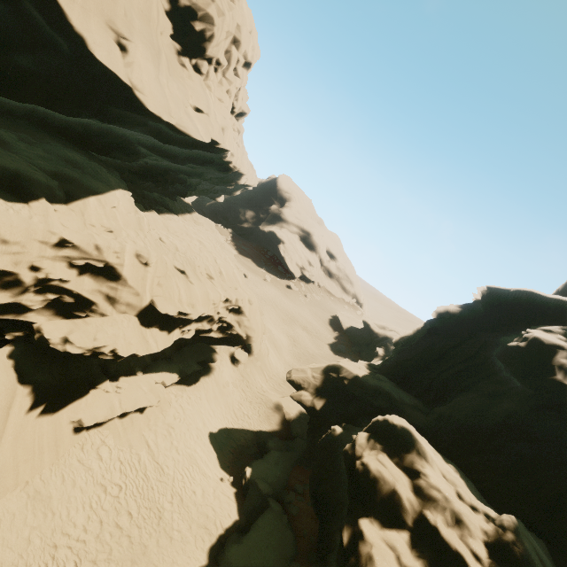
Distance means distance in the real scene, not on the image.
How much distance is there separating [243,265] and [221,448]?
40.1 m

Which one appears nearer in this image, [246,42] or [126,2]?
[126,2]

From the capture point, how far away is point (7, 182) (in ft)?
34.1

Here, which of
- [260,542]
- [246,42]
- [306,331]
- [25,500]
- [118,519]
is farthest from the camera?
[306,331]

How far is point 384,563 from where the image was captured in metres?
7.73

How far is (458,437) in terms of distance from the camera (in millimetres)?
13227

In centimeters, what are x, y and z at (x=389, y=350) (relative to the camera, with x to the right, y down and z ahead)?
(1427, 902, 3822)

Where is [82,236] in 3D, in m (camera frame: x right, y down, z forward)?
(-8.06, -1.87, 11.39)

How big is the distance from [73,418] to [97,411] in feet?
3.05

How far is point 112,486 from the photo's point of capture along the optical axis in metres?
11.7

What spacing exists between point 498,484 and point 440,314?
1302 centimetres

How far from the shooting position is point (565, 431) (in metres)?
11.1

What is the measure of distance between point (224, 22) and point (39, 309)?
16.3 meters

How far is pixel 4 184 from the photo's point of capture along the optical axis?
10328mm

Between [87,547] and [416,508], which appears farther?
[87,547]

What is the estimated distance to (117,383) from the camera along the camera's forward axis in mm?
14750

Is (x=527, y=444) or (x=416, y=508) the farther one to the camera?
(x=527, y=444)

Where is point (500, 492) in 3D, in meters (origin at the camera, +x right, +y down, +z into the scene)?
(8.48, 8.13, 11.05)

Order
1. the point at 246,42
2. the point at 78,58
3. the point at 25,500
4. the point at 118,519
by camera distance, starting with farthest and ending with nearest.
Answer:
1. the point at 246,42
2. the point at 118,519
3. the point at 25,500
4. the point at 78,58

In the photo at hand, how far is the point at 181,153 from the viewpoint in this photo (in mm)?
17547

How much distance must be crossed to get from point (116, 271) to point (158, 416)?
27.7 feet

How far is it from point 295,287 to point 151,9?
48.6m

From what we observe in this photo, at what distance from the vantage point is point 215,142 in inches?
549
